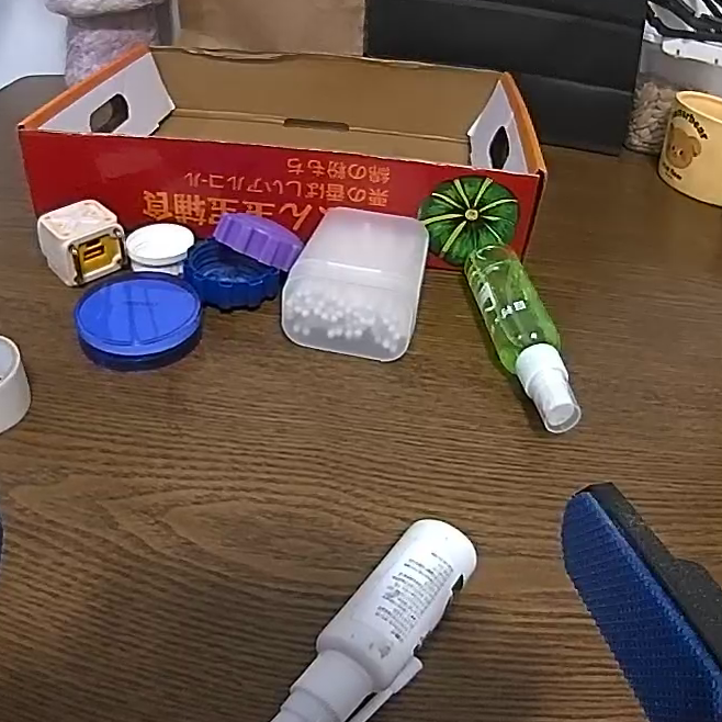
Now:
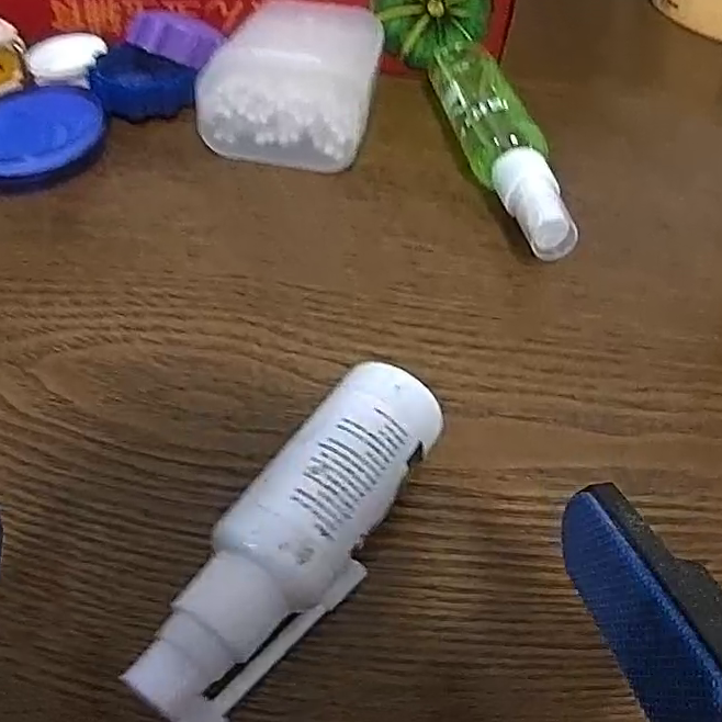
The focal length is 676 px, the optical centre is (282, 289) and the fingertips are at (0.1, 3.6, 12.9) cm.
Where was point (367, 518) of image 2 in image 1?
[424, 628]
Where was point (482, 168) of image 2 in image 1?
[507, 358]
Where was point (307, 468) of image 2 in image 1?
[385, 593]
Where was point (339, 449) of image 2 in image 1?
[406, 580]
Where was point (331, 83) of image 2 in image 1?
[389, 293]
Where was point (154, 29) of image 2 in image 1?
[240, 232]
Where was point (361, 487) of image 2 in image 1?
[421, 606]
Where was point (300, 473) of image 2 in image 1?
[380, 596]
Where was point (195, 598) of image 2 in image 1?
[308, 681]
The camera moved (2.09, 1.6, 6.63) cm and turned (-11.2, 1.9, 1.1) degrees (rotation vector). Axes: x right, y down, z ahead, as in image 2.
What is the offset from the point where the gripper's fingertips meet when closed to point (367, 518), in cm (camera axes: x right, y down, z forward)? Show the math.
In image 1: (424, 628)
Lens distortion: too large to triangulate
Depth ≈ 14.0 cm
Right of the camera ≈ 1.8 cm
Down from the camera ≈ 5.0 cm
From the fingertips = (right, down, depth) - fingertips = (1.8, 5.0, 14.0) - (0.1, 3.6, 12.9) = (1.7, 1.4, 1.1) cm
Would closing now pinch that exact spot? maybe
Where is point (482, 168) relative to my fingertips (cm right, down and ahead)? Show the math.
In image 1: (507, 358)
Lens distortion: too large to triangulate
Depth ≈ 24.7 cm
Right of the camera ≈ 7.6 cm
Down from the camera ≈ -4.6 cm
From the fingertips = (right, down, depth) - fingertips = (7.6, -4.6, 24.7) - (0.1, 3.6, 12.9) = (7.5, -8.2, 11.8) cm
Would closing now pinch that exact spot? no
